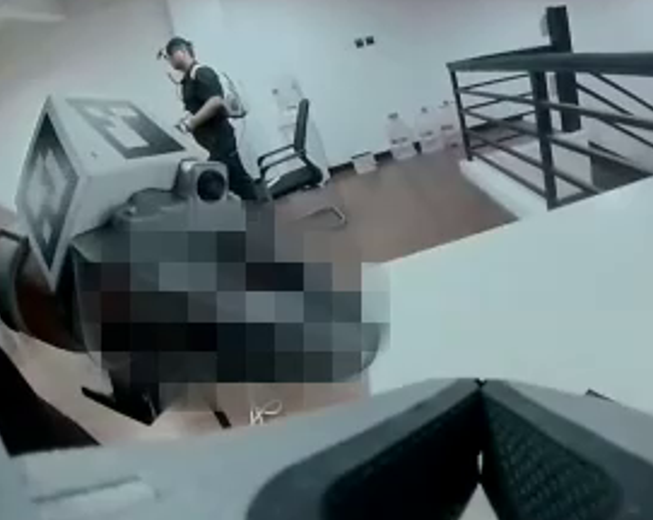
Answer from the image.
Verify: the surface at 410,164 has smaller depth from the camera than the surface at 326,227.
Answer:
no
How far is the surface at 608,136 to the surface at 410,164? (Unit: meters)
Answer:
2.12 m
Compute the norm of the vector from the surface at 326,227 to the surface at 425,121. (Unit: meters)
Answer:
1.87 m
what is distance of the surface at 608,136 to the camera
(Unit: meters)
Answer:
2.69 m
